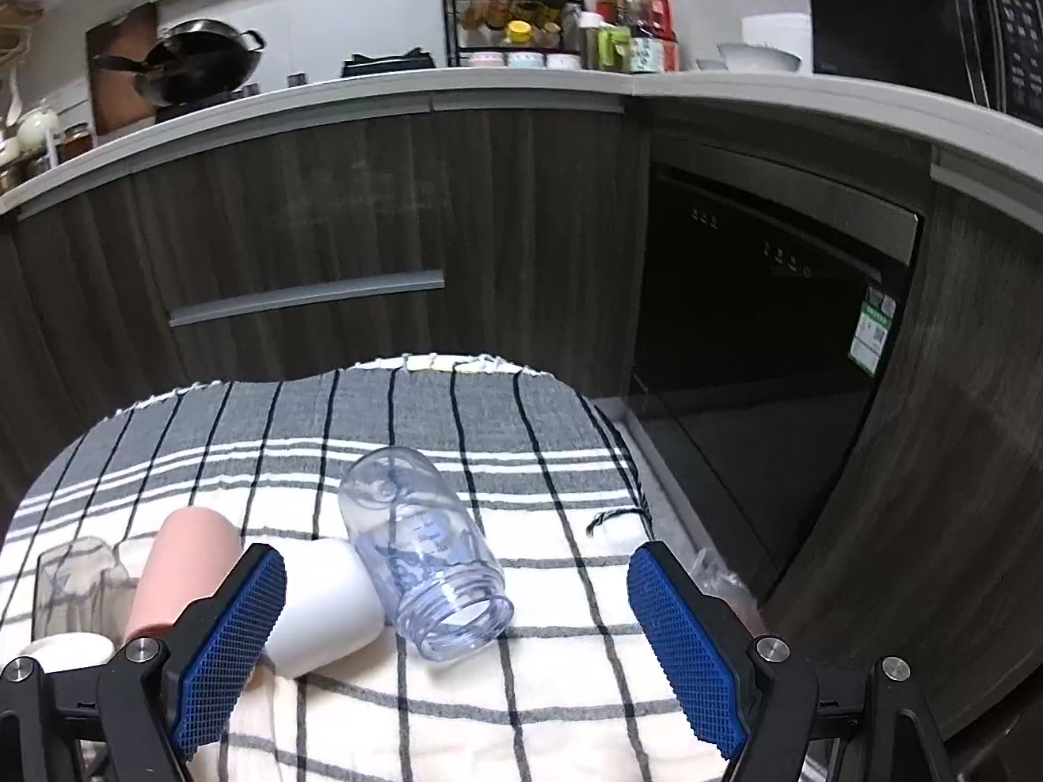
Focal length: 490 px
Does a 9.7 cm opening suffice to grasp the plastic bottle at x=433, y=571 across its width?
Yes
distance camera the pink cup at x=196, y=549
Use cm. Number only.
24.3
